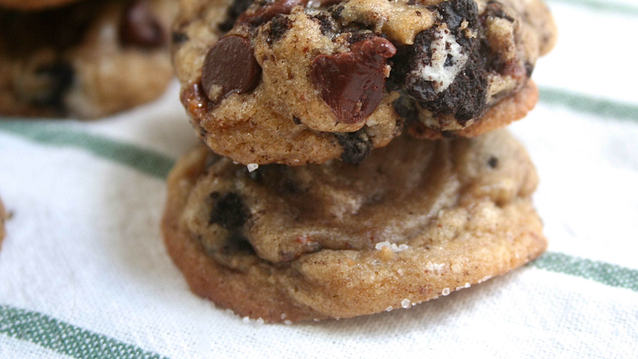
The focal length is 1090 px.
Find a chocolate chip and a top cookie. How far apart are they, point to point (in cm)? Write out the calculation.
Chocolate chip: pixel (353, 78), depth ≈ 16.0 cm
Top cookie: pixel (349, 58), depth ≈ 16.0 cm
Difference in the image plane ≈ 0.3 cm
Depth difference = 16.0 - 16.0 = 0.0 cm
Total distance = sqrt(difference in the image plane^2 + depth difference^2) = sqrt(0.3^2 + 0.0^2) = 0.3 cm
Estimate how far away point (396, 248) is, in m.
0.177
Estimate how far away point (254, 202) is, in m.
0.183
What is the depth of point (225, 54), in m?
0.170
